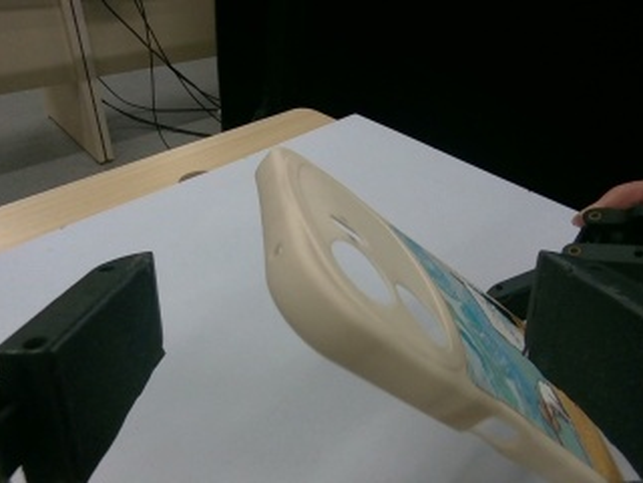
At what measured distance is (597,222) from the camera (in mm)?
202

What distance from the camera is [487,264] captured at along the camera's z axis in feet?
1.258

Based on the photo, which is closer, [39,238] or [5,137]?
[39,238]

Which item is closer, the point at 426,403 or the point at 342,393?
the point at 426,403

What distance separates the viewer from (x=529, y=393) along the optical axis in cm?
12.9

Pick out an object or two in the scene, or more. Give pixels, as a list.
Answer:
- phone case (366, 302)

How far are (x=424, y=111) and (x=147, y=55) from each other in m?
1.047

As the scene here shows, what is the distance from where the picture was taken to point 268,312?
31.9cm

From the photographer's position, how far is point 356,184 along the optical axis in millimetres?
463

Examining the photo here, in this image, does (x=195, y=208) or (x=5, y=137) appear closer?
(x=195, y=208)

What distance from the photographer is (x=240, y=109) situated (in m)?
1.522

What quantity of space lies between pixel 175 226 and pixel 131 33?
1.408 m

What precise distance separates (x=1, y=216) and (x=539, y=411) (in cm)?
46.4

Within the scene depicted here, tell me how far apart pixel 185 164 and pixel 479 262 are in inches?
13.28

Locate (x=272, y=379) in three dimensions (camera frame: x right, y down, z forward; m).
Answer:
(-0.032, 0.088, 0.278)

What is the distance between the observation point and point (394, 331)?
0.088m

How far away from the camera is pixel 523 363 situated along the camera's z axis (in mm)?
146

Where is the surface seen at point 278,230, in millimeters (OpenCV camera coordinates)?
(-9, -2, 93)
